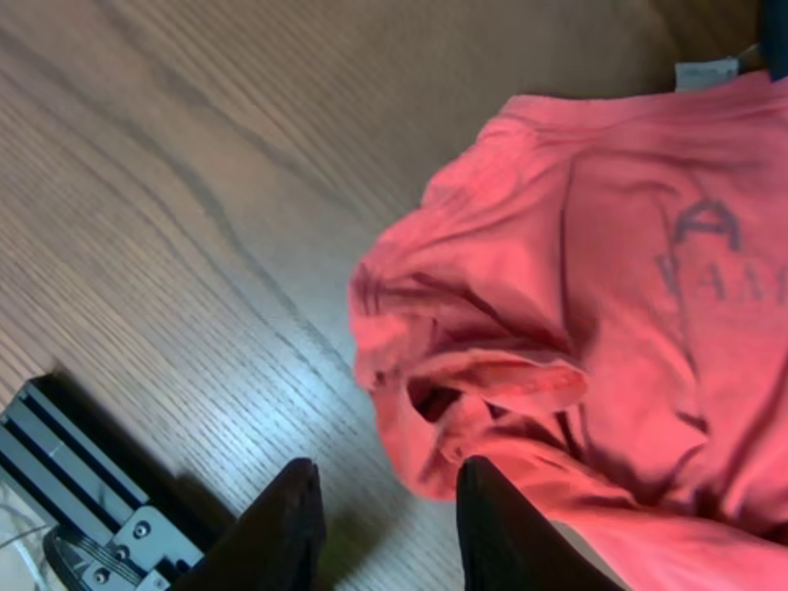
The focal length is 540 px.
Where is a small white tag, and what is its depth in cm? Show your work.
Pixel: (705, 74)
Opposite edges: (677, 78), (738, 71)
Span in the image = √((738 − 677)² + (78 − 71)²) = 61 px
Physical span ≈ 3.2 cm
Depth = focal length × physical span ÷ span in the image = 540 × 3.2 ÷ 61 = 28.3 cm
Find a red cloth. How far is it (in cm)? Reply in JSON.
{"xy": [632, 296], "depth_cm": 31.0}
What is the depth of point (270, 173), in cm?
31.8
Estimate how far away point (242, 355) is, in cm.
32.3
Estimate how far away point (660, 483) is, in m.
0.31
